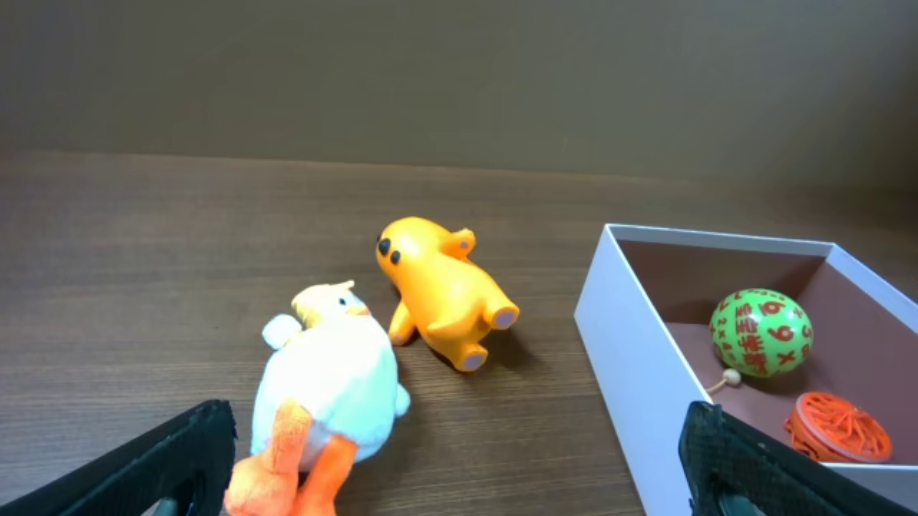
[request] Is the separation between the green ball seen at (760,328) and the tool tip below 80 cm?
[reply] Yes.
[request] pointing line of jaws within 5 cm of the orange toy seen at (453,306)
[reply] No.
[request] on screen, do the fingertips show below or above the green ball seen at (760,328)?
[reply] Below.
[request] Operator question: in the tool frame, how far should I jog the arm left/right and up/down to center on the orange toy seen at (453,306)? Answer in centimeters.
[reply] Left by 0.4 cm and down by 9.0 cm.
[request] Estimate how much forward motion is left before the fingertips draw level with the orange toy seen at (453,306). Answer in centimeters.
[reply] Approx. 19.1 cm.
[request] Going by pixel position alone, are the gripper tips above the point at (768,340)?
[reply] No.
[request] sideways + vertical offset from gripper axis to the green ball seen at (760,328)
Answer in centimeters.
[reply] Right by 21.0 cm and down by 11.4 cm.
